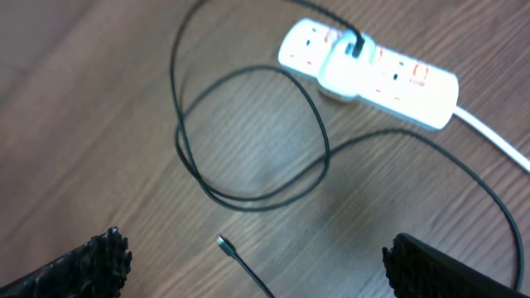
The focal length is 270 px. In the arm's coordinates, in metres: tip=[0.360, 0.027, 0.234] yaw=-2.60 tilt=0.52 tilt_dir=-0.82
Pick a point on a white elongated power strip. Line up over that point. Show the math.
White elongated power strip: at (383, 78)
Where the gripper would land: (287, 191)
Offset right in the image ≈ 0.109 m
Offset up in the image ≈ 0.129 m
Image right, in the arm's axes = (cos(yaw), sin(yaw)) = (cos(-2.60), sin(-2.60)) = (-0.857, -0.516)
Image up, in the arm's axes = (-sin(yaw), cos(yaw)) = (0.516, -0.857)
Move = offset right × image right + offset up × image up = 0.109 × (-0.857, -0.516) + 0.129 × (0.516, -0.857) = (-0.027, -0.167) m
Goal = tip + move = (0.360, 0.027) + (-0.027, -0.167) = (0.333, -0.140) m
Distance to move = √((-0.027)² + (-0.167)²) = 0.169 m
Lined up before moving (within 0.02 m)? 0.169 ≥ 0.02, so no
